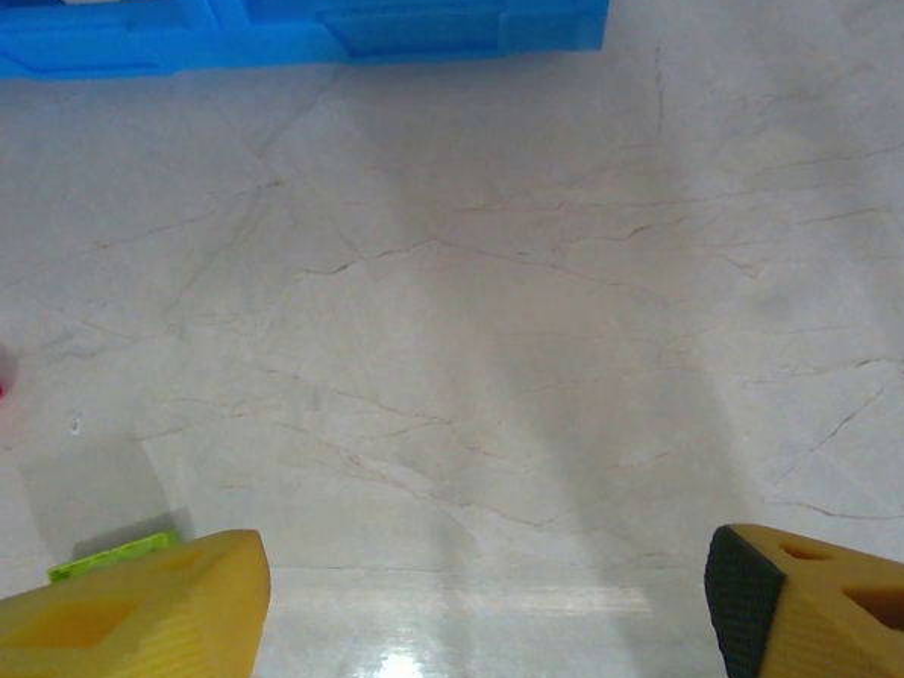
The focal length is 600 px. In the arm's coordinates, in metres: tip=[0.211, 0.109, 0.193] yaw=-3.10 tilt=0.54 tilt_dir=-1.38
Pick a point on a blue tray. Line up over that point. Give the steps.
Blue tray: at (210, 18)
Where the gripper would land: (521, 441)
Error right in the picture ~ -0.116 m
Error up in the picture ~ 0.170 m
Picture right, in the arm's axes = (cos(yaw), sin(yaw)) = (cos(-3.10), sin(-3.10)) = (-0.999, -0.042)
Picture up, in the arm's axes = (-sin(yaw), cos(yaw)) = (0.042, -0.999)
Move = error right * picture right + error up * picture up = -0.116 * (-0.999, -0.042) + 0.170 * (0.042, -0.999) = (0.123, -0.165) m
Goal = tip + move = (0.211, 0.109) + (0.123, -0.165) = (0.334, -0.056) m
Distance to move = sqrt(0.123**2 + (-0.165)**2) = 0.206 m
Already lined up (within 0.02 m)? 0.206 >= 0.02, so no
